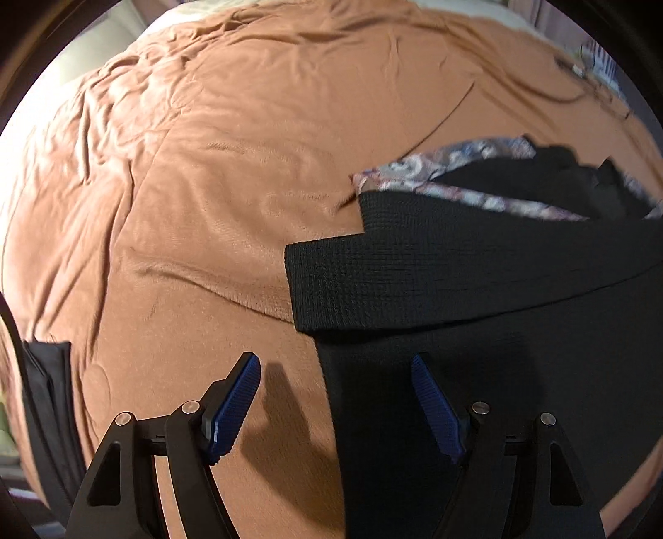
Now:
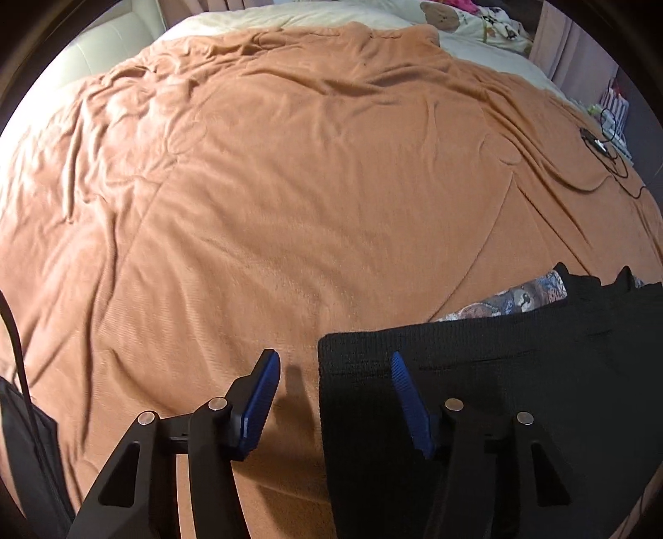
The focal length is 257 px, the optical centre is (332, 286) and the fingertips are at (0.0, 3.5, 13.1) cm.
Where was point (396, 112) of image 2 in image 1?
[362, 48]
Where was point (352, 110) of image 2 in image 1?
[324, 51]
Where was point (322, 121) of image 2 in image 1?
[299, 62]
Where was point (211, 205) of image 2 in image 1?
[212, 126]
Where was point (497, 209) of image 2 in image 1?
[457, 102]
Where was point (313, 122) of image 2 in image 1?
[291, 64]
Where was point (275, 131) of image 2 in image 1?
[260, 75]
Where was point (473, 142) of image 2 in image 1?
[434, 62]
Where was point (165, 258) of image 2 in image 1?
[176, 169]
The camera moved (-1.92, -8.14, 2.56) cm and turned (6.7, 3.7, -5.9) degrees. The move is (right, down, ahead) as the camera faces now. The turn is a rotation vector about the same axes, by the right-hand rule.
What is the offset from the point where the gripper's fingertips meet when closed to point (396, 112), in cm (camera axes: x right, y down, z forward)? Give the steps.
In image 1: (362, 48)
Lens distortion: too large to triangulate
Depth by eye ≈ 23.8 cm
Right of the camera ≈ 7.3 cm
Down from the camera ≈ -19.8 cm
From the fingertips = (right, down, depth) − fingertips = (7.3, -19.8, 23.8) − (0.0, 3.5, 13.1) = (7.3, -23.3, 10.7) cm
Would closing now pinch that exact spot? no
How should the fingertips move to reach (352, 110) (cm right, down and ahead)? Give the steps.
In image 1: (324, 51)
Lens distortion: too large to triangulate
Depth by eye ≈ 23.7 cm
Right of the camera ≈ 2.2 cm
Down from the camera ≈ -19.5 cm
From the fingertips = (right, down, depth) − fingertips = (2.2, -19.5, 23.7) − (0.0, 3.5, 13.1) = (2.2, -23.0, 10.6) cm
Would closing now pinch that exact spot? no
